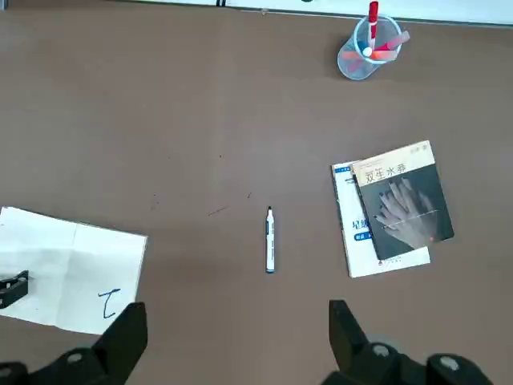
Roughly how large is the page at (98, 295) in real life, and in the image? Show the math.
Physical size ≈ 21.0 cm
Endpoints: (91, 333), (111, 230)
Size in pixels = √((111 − 91)² + (333 − 230)²) = 105 px
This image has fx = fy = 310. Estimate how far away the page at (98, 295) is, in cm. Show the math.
Depth = focal length × physical size ÷ size in pixels = 310 × 21.0 ÷ 105 = 62.0 cm
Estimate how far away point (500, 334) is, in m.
0.67
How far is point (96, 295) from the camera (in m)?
0.62
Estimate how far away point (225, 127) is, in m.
0.64
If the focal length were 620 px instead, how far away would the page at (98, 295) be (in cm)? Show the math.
Depth = focal length × physical size ÷ size in pixels = 620 × 21.0 ÷ 105 = 124.0 cm
